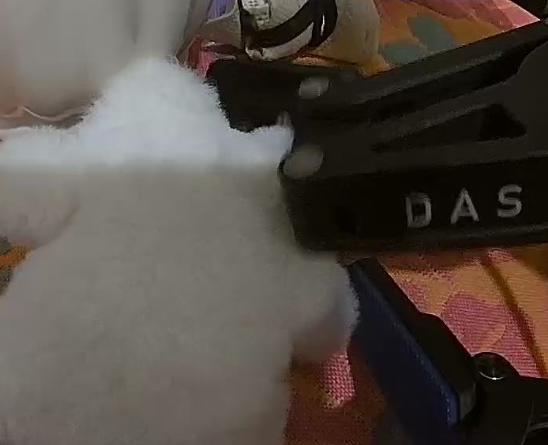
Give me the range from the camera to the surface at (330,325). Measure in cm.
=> That's 10.3 cm.
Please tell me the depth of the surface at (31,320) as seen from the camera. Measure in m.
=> Roughly 0.073 m from the viewpoint.
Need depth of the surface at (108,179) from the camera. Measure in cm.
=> I'd say 8.3 cm.
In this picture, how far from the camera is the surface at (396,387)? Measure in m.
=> 0.096 m from the camera.
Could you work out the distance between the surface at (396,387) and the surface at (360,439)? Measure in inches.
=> Approximately 1.0 in.
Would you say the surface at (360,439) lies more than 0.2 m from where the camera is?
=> nope
